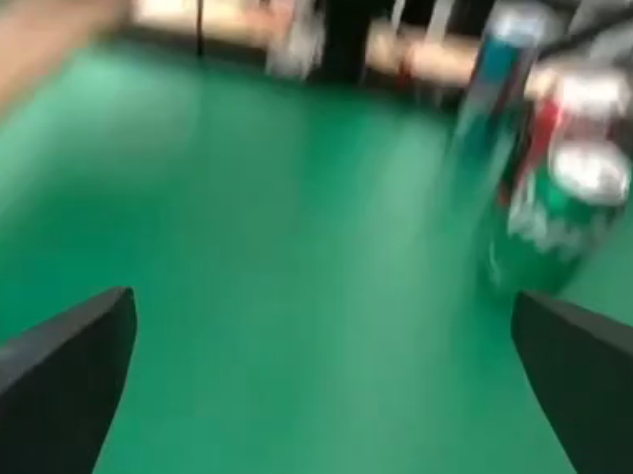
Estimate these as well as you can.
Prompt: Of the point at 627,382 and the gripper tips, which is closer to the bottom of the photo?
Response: The point at 627,382

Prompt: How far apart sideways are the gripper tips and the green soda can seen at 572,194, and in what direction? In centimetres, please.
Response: 17.8cm right

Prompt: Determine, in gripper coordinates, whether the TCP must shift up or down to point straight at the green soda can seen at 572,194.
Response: Down

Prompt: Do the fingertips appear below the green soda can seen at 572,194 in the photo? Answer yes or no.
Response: Yes

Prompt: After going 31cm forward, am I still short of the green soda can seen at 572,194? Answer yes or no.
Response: No

